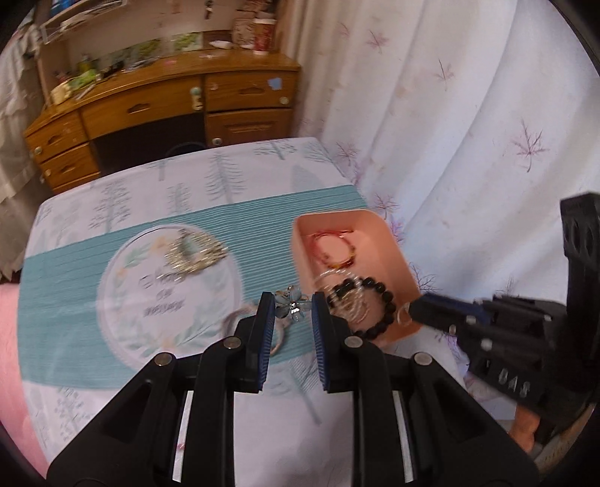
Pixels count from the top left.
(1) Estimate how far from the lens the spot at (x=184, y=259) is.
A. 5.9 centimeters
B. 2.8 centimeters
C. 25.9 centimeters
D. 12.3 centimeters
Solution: C.
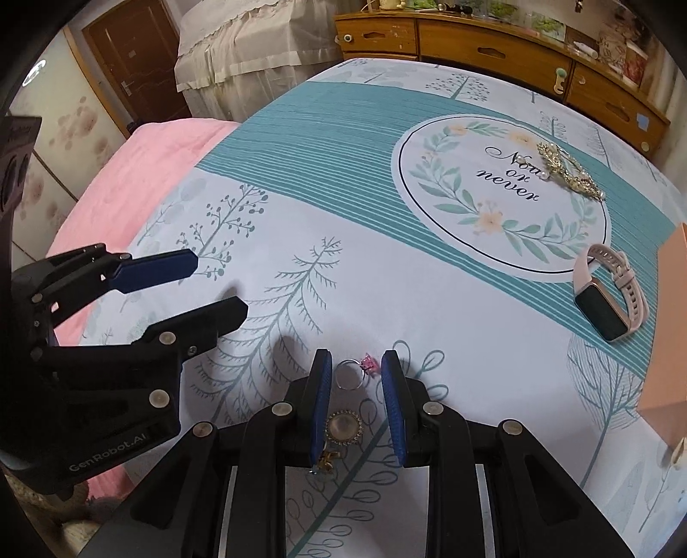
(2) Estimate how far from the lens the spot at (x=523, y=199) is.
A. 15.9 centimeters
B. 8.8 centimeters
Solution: A.
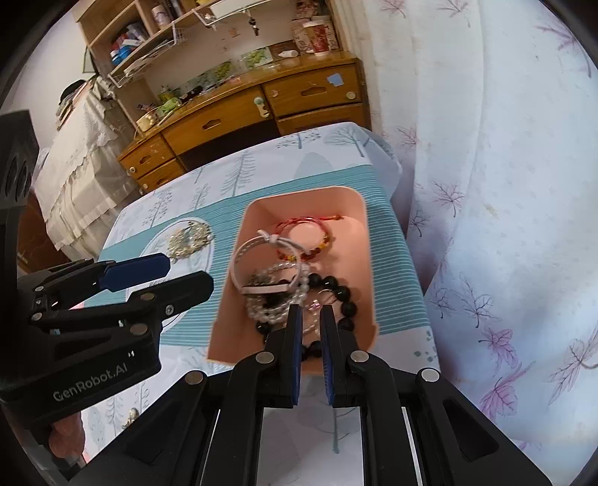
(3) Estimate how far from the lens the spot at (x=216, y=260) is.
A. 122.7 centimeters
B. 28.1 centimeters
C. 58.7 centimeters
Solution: B.
